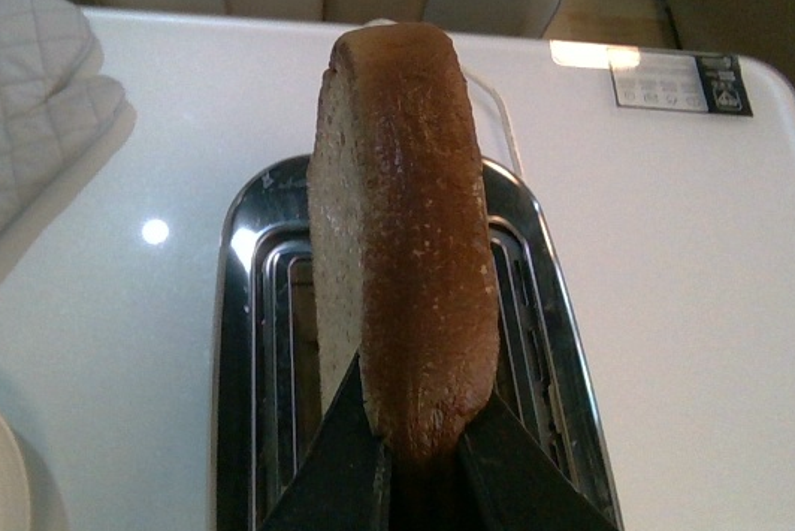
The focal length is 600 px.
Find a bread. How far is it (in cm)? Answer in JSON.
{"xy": [404, 269], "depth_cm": 7.5}
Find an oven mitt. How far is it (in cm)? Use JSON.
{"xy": [8, 100], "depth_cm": 47.5}
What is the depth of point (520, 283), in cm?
26.4
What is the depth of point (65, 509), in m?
0.370
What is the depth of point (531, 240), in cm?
27.0
